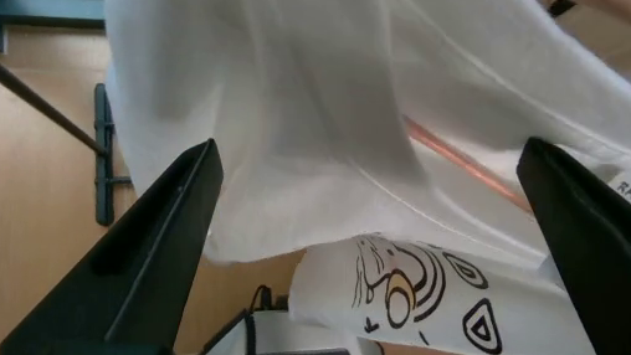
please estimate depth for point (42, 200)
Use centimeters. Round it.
113cm.
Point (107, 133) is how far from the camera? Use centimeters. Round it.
117cm.
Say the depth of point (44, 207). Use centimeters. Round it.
113cm.
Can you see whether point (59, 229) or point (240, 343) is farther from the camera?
Point (59, 229).
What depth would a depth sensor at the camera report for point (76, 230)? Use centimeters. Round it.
113cm.
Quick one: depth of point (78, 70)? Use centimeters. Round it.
121cm.
